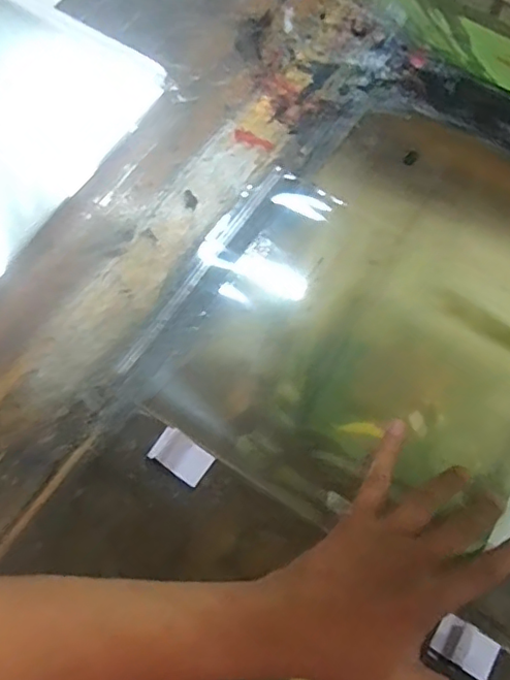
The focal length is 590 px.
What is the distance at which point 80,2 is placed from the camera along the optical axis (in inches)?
24.63

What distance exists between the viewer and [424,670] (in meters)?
0.352

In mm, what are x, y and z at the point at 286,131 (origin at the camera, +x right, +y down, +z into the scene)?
(29, -192, 554)

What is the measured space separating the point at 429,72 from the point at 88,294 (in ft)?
1.271

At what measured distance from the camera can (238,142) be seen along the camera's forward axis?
546 mm

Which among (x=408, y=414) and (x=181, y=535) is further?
(x=408, y=414)

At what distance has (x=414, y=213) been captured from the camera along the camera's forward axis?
0.517 meters

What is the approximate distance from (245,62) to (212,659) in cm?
52.0

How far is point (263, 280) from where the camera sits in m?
0.492

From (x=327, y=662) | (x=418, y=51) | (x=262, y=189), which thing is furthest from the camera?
(x=418, y=51)

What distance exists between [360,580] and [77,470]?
0.215 metres

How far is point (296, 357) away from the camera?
0.466m

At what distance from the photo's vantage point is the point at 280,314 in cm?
48.0

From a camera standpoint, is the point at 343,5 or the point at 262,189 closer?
the point at 262,189

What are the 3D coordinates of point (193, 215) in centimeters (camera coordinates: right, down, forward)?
(-5.3, -10.8, 51.8)

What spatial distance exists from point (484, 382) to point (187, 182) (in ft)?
2.530

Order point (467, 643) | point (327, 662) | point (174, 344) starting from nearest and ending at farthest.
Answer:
point (327, 662) → point (467, 643) → point (174, 344)

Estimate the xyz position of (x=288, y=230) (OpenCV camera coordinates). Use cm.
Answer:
(2.9, -9.4, 51.4)

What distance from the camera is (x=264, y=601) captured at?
1.155 ft

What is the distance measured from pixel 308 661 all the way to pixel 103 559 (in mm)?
158

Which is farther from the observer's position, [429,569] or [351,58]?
[351,58]

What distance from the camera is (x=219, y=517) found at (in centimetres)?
42.0

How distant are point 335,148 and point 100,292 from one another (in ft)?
0.814
